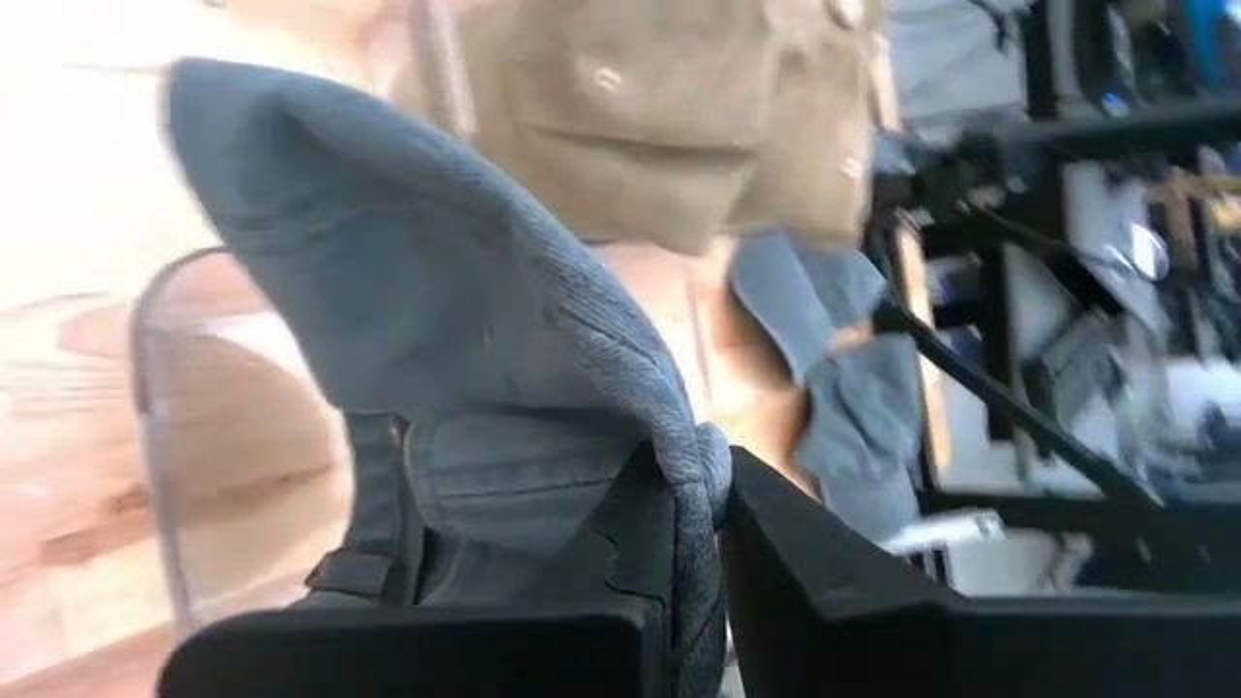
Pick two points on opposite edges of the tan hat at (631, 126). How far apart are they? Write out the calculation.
Real size ≈ 19.4 cm
Opposite edges: (477, 126), (871, 126)
Size in pixels = 871 - 477 = 394 px
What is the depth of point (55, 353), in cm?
24.7
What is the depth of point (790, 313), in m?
0.557
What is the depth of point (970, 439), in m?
0.887
